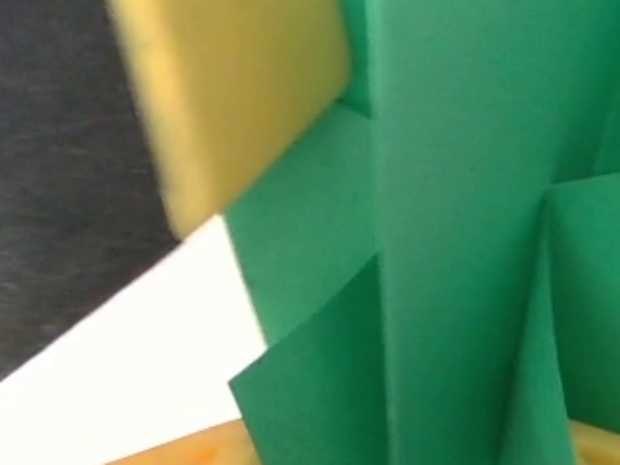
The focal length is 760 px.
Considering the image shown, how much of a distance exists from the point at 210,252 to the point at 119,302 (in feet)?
0.083

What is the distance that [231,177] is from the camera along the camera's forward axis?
0.264 ft

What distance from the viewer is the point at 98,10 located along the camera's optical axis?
0.222 feet

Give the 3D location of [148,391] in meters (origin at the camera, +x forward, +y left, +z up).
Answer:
(0.152, 0.030, -0.030)

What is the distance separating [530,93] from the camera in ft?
0.279

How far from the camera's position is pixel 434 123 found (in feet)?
0.260

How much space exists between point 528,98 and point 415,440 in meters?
0.042

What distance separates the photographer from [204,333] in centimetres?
14.3

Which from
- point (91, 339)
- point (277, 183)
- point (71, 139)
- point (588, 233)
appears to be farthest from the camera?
point (91, 339)

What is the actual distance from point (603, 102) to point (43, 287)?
6.9cm

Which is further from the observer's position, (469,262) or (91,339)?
(91,339)

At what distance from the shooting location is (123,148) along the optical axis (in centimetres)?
7.0

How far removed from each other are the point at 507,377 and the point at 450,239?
2.3cm

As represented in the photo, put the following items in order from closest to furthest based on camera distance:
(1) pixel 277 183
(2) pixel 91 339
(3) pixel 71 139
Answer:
(3) pixel 71 139
(1) pixel 277 183
(2) pixel 91 339

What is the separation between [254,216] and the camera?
0.127m

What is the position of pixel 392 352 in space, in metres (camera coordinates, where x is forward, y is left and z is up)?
(0.084, -0.009, -0.013)

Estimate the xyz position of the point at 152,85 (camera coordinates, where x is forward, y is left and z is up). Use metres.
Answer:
(0.070, 0.014, 0.014)

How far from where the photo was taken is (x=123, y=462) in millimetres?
82

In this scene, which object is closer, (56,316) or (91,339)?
(56,316)

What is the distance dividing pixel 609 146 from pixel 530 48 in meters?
0.022

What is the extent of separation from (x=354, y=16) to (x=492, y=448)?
0.064 metres

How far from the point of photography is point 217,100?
0.258ft

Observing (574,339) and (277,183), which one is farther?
(277,183)
